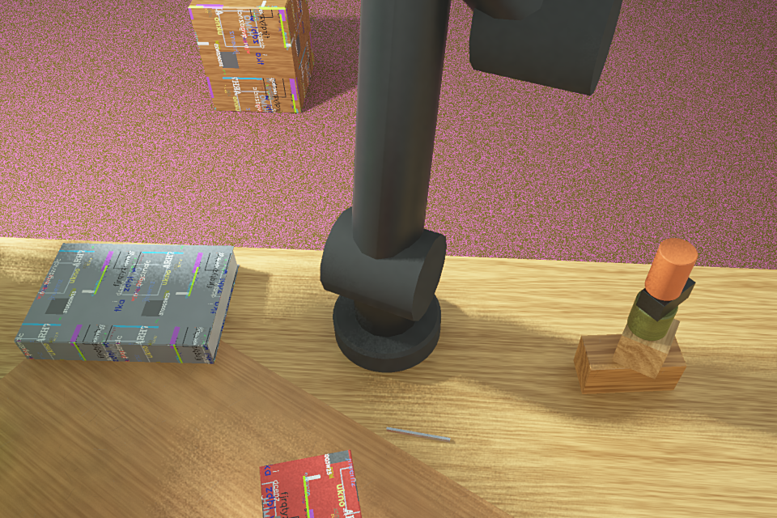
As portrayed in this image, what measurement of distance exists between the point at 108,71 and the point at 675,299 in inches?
95.83

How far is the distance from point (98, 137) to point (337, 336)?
1841mm

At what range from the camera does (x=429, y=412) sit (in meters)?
0.704

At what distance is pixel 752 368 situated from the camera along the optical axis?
730 millimetres

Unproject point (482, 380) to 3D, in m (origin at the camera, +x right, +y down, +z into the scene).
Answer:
(0.102, 0.131, 0.729)

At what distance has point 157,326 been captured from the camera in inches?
29.25

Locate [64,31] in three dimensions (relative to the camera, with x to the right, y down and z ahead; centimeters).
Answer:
(-131.2, -92.2, 273.1)

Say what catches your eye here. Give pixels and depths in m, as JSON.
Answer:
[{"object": "cylinder", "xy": [670, 269], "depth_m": 0.574}]

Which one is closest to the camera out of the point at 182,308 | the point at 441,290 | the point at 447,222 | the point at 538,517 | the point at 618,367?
the point at 538,517

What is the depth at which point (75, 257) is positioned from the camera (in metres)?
0.815

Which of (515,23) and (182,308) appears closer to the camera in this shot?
(515,23)

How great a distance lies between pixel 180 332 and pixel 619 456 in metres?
0.475

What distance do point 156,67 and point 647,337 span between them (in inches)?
92.04

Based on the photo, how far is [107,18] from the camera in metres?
2.793

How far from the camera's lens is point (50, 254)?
86.8cm

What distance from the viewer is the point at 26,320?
0.753m

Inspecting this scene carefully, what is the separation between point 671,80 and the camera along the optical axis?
2397 mm

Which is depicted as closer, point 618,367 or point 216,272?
point 618,367
